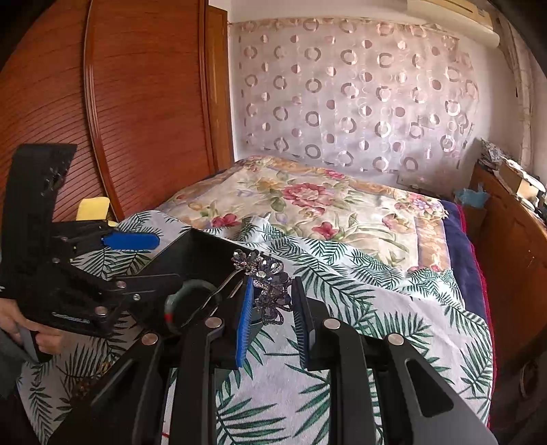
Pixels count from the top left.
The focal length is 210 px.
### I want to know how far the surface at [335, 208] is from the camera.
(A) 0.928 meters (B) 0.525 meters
A

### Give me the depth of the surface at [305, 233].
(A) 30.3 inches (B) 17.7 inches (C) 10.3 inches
A

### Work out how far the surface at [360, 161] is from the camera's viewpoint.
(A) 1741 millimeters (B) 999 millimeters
A

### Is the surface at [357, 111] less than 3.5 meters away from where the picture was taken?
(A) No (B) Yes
B

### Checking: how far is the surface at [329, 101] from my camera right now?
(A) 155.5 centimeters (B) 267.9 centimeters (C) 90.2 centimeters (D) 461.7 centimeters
A

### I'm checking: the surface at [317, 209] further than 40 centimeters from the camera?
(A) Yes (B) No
A

